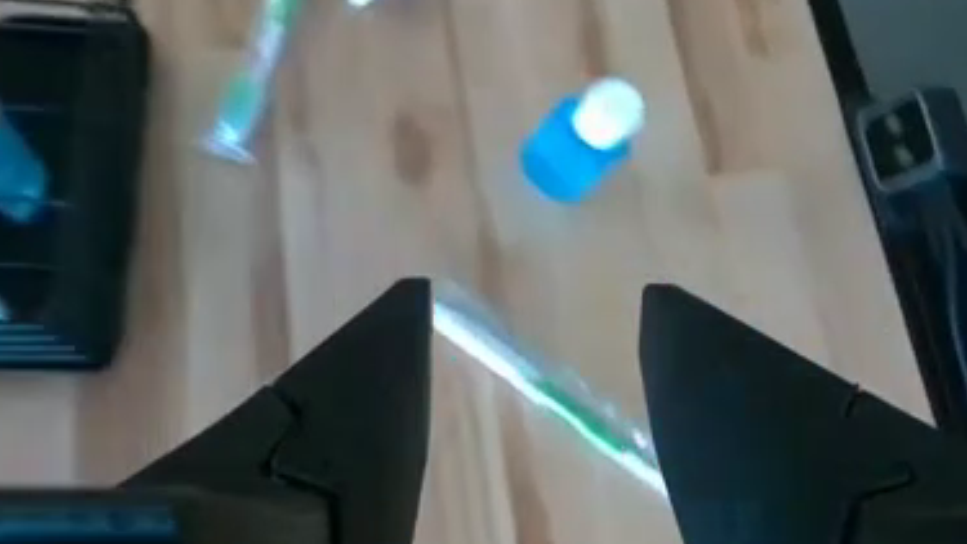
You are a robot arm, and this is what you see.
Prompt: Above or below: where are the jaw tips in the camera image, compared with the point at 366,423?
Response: Above.

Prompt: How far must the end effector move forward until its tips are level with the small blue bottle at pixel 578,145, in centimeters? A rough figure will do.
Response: 25 cm.

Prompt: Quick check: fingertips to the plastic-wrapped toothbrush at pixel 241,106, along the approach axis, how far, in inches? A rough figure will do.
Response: 11 in.

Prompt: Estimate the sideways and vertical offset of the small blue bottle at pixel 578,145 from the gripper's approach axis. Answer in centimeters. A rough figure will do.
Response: 4 cm to the right and 5 cm down.

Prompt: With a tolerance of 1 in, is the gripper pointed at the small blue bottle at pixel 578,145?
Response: Nope.

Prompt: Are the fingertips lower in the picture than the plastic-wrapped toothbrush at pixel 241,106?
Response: Yep.

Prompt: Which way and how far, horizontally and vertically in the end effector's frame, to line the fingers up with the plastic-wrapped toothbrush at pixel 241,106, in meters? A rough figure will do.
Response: 0.11 m to the left and 0.04 m down.

